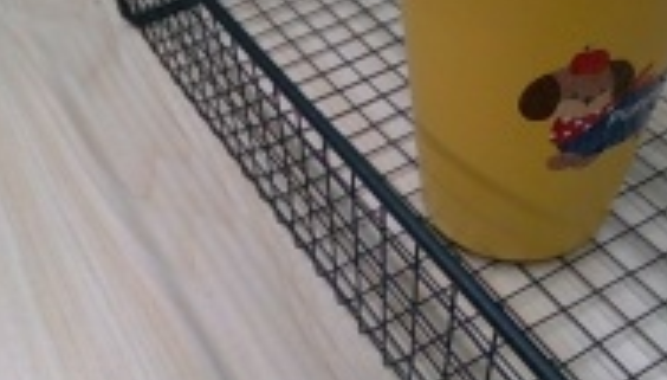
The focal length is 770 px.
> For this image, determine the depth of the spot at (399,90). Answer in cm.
31.3 cm.
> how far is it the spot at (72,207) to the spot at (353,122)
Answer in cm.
11.0 cm.
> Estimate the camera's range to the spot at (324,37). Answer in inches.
13.3 in.
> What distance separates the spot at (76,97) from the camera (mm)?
320 mm.
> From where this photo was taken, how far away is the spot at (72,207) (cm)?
27.6 cm.
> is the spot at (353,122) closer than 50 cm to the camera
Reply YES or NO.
YES.
